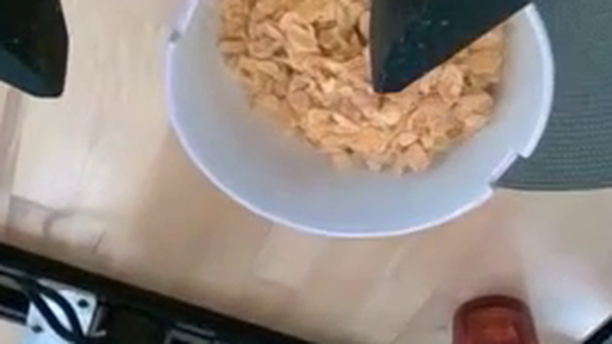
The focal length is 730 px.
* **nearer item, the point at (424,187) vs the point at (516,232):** point at (424,187)
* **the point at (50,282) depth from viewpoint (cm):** 59.2
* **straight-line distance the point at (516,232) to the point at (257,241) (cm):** 19.4
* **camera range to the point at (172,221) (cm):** 55.8
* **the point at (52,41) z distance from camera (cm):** 10.1
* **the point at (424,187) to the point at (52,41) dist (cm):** 32.9
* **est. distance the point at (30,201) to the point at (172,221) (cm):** 11.1
